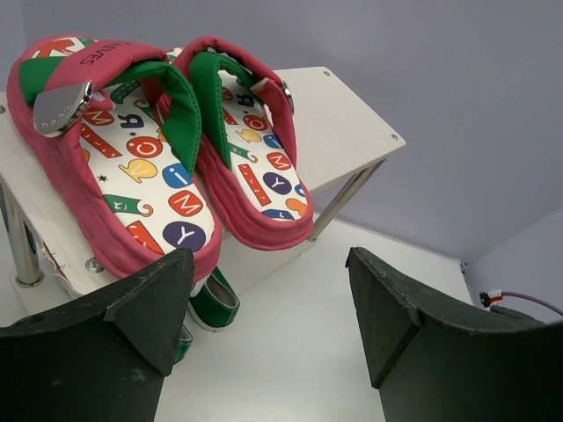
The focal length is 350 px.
Prompt: In a camera coordinate system whose z axis points into the scene, would the flip-flop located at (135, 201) sit at a higher z than the green sneaker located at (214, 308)?
A: no
B: yes
Response: A

Prompt: Which of the flip-flop or the green sneaker would a ball rolled straight from the camera at constant speed take longer to hit, if aimed at each in turn?
A: the flip-flop
B: the green sneaker
Response: B

Prompt: A caption banner slides in from one edge of the photo. From which edge, bottom or top, must it come to cover the green sneaker before the flip-flop?
A: bottom
B: top
Response: A

Prompt: If you cropped rows off the top of the photo one at a time, which of the green sneaker or the flip-flop would disappear first?
A: the green sneaker
B: the flip-flop
Response: B

Prompt: Would turning the camera to the left make the flip-flop drift toward the edge of the frame?
A: yes
B: no
Response: B

Prompt: Would it be wrong to say the flip-flop is in the right half of the picture?
A: no
B: yes
Response: B

